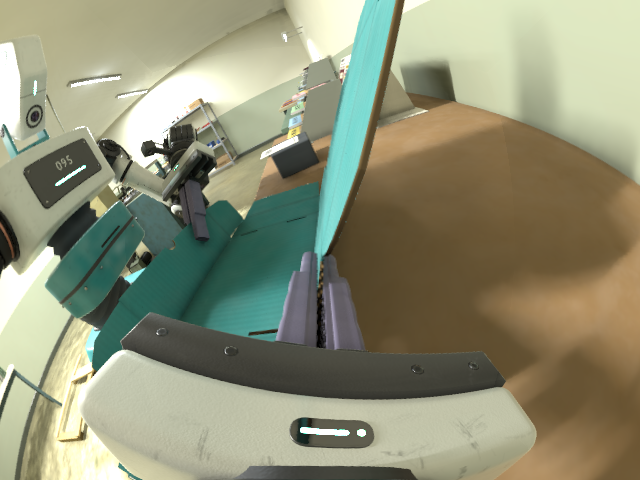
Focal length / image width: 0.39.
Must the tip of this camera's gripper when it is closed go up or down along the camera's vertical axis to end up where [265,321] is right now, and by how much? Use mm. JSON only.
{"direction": "down", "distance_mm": 55}

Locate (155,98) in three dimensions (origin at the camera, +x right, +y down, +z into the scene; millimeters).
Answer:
(-3905, -3359, 4298)

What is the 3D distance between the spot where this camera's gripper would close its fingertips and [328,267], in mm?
34

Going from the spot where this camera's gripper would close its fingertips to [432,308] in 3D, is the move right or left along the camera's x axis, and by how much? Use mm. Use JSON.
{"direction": "right", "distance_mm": 113}

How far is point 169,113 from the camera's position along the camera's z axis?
180.87 inches

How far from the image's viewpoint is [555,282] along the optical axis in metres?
0.167

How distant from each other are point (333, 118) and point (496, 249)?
2.416 feet

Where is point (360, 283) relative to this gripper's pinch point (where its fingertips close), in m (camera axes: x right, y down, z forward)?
(0.049, 0.029, 0.077)

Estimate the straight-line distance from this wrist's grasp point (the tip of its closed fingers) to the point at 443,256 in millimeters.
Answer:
154

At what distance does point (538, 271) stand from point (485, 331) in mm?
94

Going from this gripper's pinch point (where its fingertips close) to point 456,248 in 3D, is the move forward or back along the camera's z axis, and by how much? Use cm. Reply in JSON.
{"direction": "forward", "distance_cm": 5.4}

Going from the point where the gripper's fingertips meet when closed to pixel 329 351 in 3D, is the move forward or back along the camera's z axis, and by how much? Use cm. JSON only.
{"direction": "back", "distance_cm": 13.4}

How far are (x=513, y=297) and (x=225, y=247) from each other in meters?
0.421

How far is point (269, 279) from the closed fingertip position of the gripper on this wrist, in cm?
9.8

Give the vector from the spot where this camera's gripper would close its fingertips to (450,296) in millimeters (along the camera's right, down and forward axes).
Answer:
(133, 35, 14)

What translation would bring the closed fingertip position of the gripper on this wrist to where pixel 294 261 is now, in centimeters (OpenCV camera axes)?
(-2.9, 0.4, 9.3)

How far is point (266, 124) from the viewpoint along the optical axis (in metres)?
5.130

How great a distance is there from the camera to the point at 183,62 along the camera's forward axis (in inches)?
155.39

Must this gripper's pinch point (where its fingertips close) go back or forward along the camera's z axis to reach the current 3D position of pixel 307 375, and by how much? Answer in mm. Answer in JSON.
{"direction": "back", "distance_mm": 145}

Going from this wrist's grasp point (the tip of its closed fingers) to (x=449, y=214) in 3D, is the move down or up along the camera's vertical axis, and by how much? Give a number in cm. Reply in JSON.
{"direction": "up", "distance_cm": 5.7}
